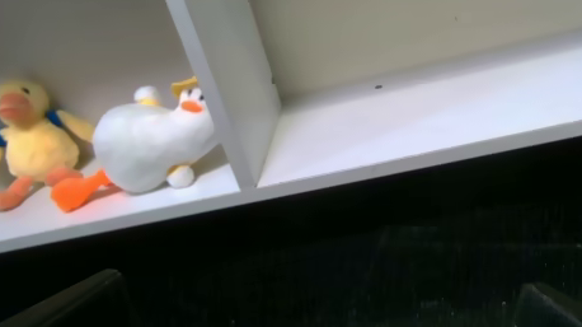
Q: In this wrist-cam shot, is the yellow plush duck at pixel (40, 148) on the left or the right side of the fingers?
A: left
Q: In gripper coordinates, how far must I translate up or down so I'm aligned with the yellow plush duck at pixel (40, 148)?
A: 117 mm down
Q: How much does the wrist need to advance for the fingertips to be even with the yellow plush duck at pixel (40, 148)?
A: 289 mm
